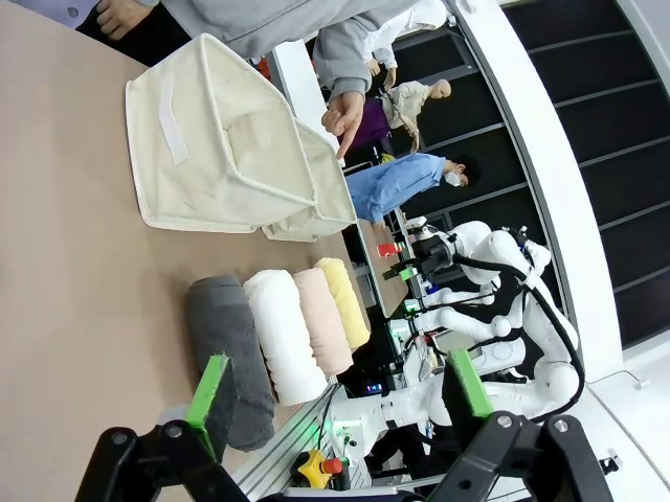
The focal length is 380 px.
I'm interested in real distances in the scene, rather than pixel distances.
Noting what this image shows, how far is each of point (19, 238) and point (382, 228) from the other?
2.412 meters

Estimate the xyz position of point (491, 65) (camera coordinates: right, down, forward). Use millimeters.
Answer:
(1921, -2348, 3969)

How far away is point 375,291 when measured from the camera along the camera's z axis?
6.681 ft

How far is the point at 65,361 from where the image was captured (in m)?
0.261

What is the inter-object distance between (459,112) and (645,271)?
10.088 feet

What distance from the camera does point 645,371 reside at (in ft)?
10.636

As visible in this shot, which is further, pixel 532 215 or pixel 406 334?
pixel 532 215

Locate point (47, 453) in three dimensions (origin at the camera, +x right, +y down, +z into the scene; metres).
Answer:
(-0.227, 0.155, 0.208)

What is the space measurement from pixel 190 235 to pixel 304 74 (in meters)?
1.294

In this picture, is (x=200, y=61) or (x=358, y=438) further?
(x=358, y=438)

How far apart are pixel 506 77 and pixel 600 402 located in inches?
154.66

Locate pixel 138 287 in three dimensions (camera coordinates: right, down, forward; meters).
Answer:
(-0.213, 0.033, 0.376)

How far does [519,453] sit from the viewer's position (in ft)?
0.307

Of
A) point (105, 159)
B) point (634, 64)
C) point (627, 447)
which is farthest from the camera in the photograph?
point (634, 64)

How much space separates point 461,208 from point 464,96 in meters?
1.425

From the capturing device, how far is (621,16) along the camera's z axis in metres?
3.251

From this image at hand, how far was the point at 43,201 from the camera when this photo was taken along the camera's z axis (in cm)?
27.8

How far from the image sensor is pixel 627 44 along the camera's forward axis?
3.291 m

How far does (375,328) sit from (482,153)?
3233 millimetres

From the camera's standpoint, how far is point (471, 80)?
4.212 meters

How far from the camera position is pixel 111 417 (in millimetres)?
285

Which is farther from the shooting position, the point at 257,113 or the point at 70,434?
the point at 257,113

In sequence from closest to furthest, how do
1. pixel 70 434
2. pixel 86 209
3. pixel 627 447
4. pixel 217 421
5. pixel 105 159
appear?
pixel 217 421, pixel 70 434, pixel 86 209, pixel 105 159, pixel 627 447
